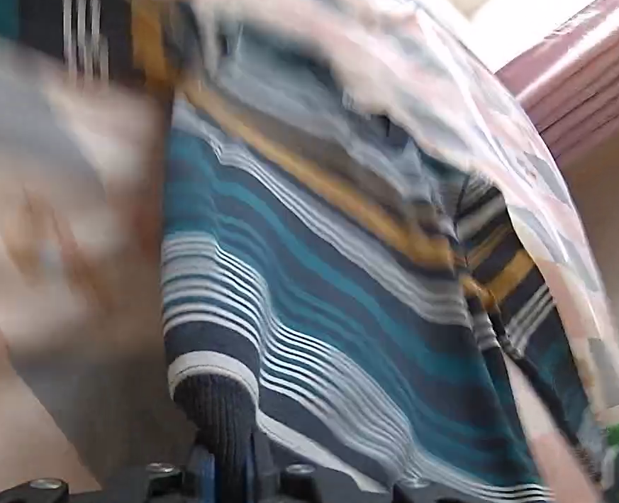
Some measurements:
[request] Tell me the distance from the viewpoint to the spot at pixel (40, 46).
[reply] 35.4 cm
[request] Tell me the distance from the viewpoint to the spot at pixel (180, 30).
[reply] 48.7 cm
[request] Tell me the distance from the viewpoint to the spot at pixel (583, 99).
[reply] 181.9 cm
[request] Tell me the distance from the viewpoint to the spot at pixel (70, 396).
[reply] 23.9 cm
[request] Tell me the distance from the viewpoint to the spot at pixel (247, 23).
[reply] 60.6 cm
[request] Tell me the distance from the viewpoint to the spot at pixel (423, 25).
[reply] 116.7 cm
